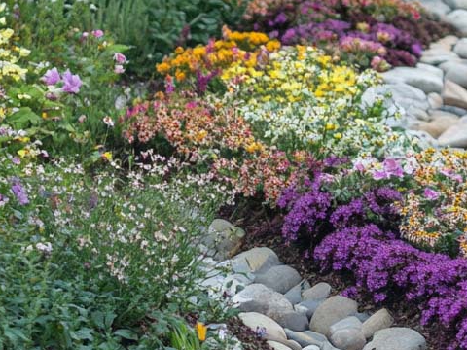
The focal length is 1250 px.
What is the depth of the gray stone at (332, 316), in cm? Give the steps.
Edge pixels: (311, 330), (351, 299)
Actual size ≈ 19.0 cm
Size in the image = sqrt((351 - 311)^2 + (330 - 299)^2) = 51 px
Depth = focal length * actual size / size in the image = 1250 * 19.0 / 51 = 465.7 cm
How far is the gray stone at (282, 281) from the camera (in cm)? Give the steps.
Edge pixels: (268, 287), (294, 268)
Actual size ≈ 12.9 cm
Size in the image = sqrt((294 - 268)^2 + (287 - 268)^2) = 32 px
Depth = focal length * actual size / size in the image = 1250 * 12.9 / 32 = 503.9 cm
